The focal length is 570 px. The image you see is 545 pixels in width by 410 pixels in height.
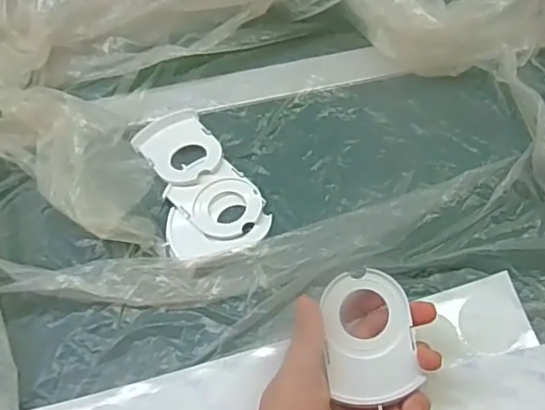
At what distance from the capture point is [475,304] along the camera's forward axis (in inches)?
14.63

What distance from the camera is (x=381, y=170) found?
44.4 cm

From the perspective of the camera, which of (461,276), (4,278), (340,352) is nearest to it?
(340,352)

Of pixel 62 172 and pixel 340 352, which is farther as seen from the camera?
pixel 62 172

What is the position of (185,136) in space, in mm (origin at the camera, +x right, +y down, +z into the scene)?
(-70, -56, 485)

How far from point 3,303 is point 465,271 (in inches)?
12.77

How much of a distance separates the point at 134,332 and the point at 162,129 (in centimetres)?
17.3

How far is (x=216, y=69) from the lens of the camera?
53.6 centimetres

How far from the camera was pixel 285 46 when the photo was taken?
1.748ft

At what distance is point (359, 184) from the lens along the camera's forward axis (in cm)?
44.2

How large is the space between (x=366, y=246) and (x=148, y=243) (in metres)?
0.161

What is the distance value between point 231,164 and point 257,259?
0.302 ft

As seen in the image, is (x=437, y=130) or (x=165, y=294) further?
(x=437, y=130)

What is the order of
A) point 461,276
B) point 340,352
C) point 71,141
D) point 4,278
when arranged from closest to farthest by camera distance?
point 340,352, point 461,276, point 4,278, point 71,141

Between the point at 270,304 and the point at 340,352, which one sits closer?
the point at 340,352

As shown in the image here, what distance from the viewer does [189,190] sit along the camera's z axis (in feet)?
1.489

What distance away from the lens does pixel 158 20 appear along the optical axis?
20.52 inches

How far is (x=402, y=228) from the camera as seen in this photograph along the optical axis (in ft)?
1.317

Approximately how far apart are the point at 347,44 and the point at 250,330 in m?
0.281

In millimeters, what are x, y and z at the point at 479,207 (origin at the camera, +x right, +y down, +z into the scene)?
(151, 2, 399)

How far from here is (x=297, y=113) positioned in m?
0.486

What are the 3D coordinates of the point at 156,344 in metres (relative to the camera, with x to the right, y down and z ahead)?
(-0.078, 0.096, 0.404)

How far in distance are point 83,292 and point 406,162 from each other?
0.258 m
